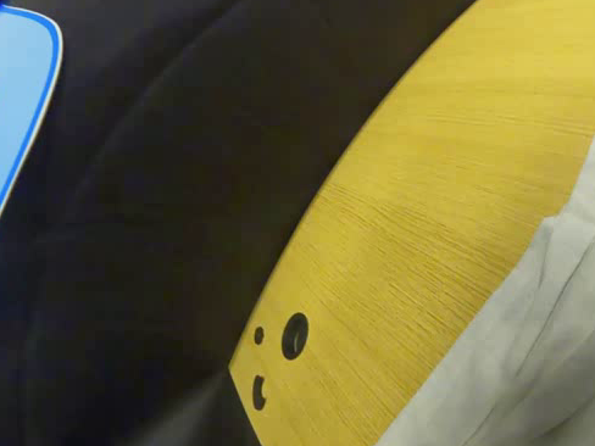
Estimate how far from the lens pixel x=178, y=444 is.
(a) 209.7 centimeters
(b) 22.9 centimeters
(c) 100.2 centimeters
(d) 47.9 centimeters
(d) 47.9 centimeters
Need the closer of pixel x=182, y=247 and pixel x=507, y=48 to the camera.
(a) pixel x=182, y=247
(b) pixel x=507, y=48
(b) pixel x=507, y=48
Camera distance of pixel x=484, y=235?
(a) 15.6 centimeters
(b) 25.4 centimeters
(b) 25.4 centimeters
What is the direct line distance between pixel x=484, y=235 and pixel x=189, y=360?
(a) 117.4 centimeters
(b) 72.9 centimeters
(c) 45.2 centimeters
(d) 28.1 centimeters
(c) 45.2 centimeters
If you stretched a string from pixel x=482, y=20 straight to pixel x=507, y=48, how long would it be?
(a) 9.9 centimeters
(b) 6.4 centimeters
(c) 4.1 centimeters
(d) 15.4 centimeters
(d) 15.4 centimeters
